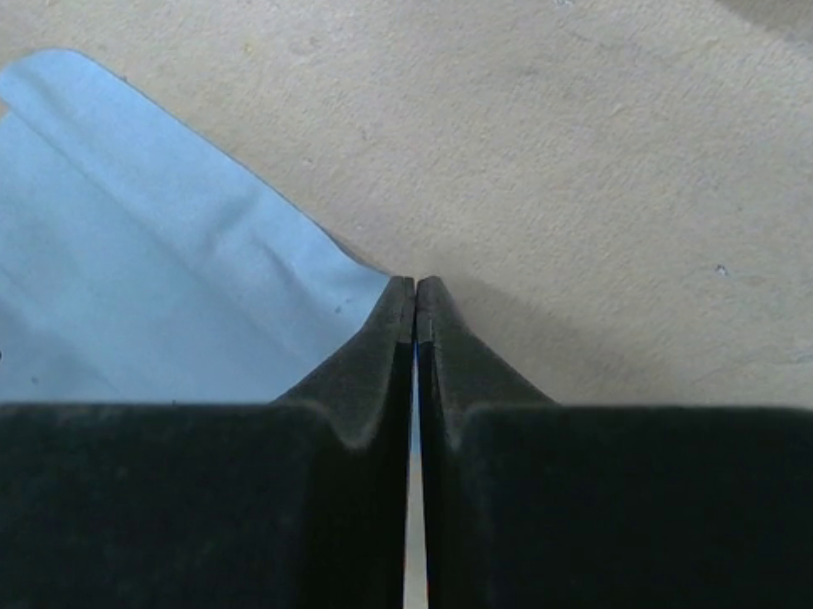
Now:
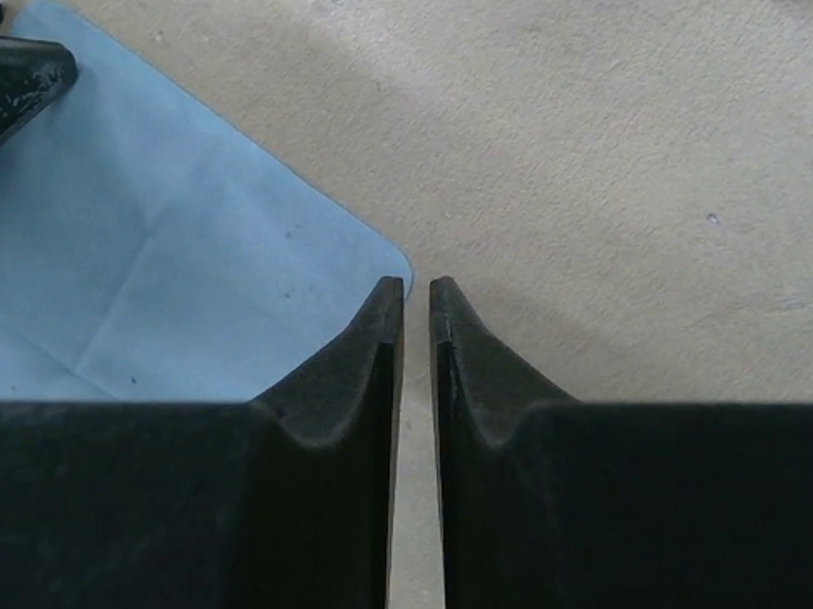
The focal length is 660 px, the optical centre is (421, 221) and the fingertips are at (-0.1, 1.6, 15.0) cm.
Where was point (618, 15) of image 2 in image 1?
[620, 57]
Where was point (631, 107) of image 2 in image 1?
[635, 155]
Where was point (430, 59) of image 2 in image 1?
[419, 105]
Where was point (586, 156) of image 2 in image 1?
[587, 207]
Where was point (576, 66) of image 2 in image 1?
[576, 111]
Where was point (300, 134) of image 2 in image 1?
[282, 186]
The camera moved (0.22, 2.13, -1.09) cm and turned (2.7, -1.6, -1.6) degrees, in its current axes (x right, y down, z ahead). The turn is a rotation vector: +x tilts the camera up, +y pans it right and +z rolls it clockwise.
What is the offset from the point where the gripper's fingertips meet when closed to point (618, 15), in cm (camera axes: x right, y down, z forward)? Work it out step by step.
In image 1: (620, 57)
Lens distortion: small
Corrected for the turn = (620, 57) rotated by (-2.7, 1.6, 1.6) degrees = (642, 94)
Parallax in y = 94 − 15 = 79 px
Pixels from centre = 94 − 221 = -127 px
Depth = (focal length × move down − pixels from centre × move ahead) ÷ parallax = (660 × 2.13 − (-127) × (-1.09)) ÷ 79 = (1405.8 − 138.43) ÷ 79 = 1267.37 ÷ 79 = 16.0 cm
Right of the camera = (x − centre x) × depth ÷ focal length = (618 − 421) × 16.0 ÷ 660 = 4.8 cm
Down from the camera = (y − centre y) × depth ÷ focal length = (15 − 221) × 16.0 ÷ 660 = -5.0 cm
Offset = (right, down, depth) − fingertips = (4.8, -5.0, 16.0) − (-0.1, 1.6, 15.0) = (4.9, -6.6, 1.0) cm
Would the fingertips close on that exact spot? no
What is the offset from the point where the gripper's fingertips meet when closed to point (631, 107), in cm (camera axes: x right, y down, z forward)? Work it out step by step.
In image 1: (635, 155)
Lens distortion: small
Corrected for the turn = (635, 155) rotated by (-2.7, 1.6, 1.6) degrees = (656, 192)
Parallax in y = 192 − 107 = 85 px
Pixels from centre = 192 − 221 = -29 px
Depth = (focal length × move down − pixels from centre × move ahead) ÷ parallax = (660 × 2.13 − (-29) × (-1.09)) ÷ 85 = (1405.8 − 31.61) ÷ 85 = 1374.19 ÷ 85 = 16.2 cm
Right of the camera = (x − centre x) × depth ÷ focal length = (631 − 421) × 16.2 ÷ 660 = 5.2 cm
Down from the camera = (y − centre y) × depth ÷ focal length = (107 − 221) × 16.2 ÷ 660 = -2.8 cm
Offset = (right, down, depth) − fingertips = (5.2, -2.8, 16.2) − (-0.1, 1.6, 15.0) = (5.3, -4.4, 1.2) cm
Would the fingertips close on that exact spot? no
